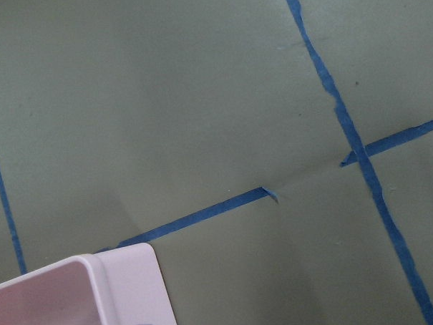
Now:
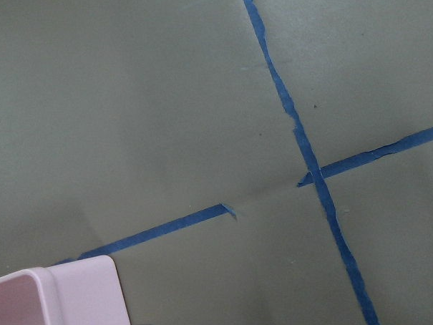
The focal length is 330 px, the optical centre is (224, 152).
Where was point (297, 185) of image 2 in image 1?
[340, 165]
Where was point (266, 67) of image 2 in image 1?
[303, 45]
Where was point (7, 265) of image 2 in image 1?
[45, 256]
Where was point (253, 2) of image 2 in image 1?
out of view
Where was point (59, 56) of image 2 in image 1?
[87, 46]
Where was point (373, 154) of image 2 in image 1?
[420, 129]
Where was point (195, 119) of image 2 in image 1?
[231, 102]
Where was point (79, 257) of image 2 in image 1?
[117, 245]
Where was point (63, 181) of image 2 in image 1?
[98, 171]
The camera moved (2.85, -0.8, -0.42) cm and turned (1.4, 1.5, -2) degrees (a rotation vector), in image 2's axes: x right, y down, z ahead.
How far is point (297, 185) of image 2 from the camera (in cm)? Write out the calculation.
Match in image 1: (340, 165)
Lens distortion: small
Without the rotation = (340, 165) rotated by (-1.4, -1.5, 2) degrees = (330, 177)
Disparity in x = 330 - 297 = 33 px
Pixels from centre = 330 - 224 = 106 px
Depth = (focal length * move right - pixels from centre * move ahead) / disparity = (330 * 2.85 - 106 * (-0.42)) / 33 = (940.5 - (-44.52)) / 33 = 985.02 / 33 = 29.8 cm
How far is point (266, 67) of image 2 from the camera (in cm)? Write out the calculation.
Match in image 1: (303, 45)
Lens distortion: small
Without the rotation = (303, 45) rotated by (-1.4, -1.5, 2) degrees = (297, 57)
Disparity in x = 297 - 266 = 31 px
Pixels from centre = 297 - 224 = 73 px
Depth = (focal length * move right - pixels from centre * move ahead) / disparity = (330 * 2.85 - 73 * (-0.42)) / 31 = (940.5 - (-30.66)) / 31 = 971.16 / 31 = 31.3 cm
